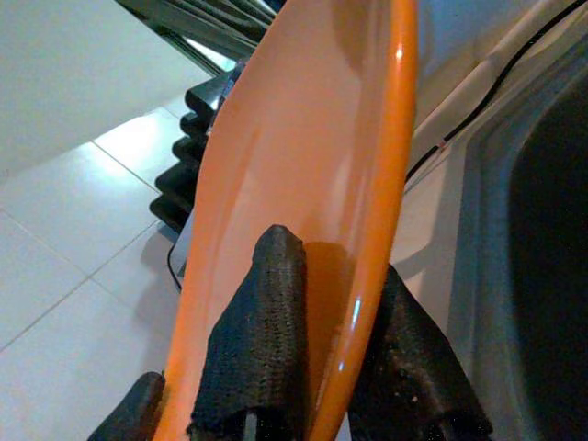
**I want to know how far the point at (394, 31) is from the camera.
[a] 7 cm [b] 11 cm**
a

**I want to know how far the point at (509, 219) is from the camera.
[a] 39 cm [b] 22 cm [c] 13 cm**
b

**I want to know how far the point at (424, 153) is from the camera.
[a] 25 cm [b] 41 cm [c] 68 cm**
b

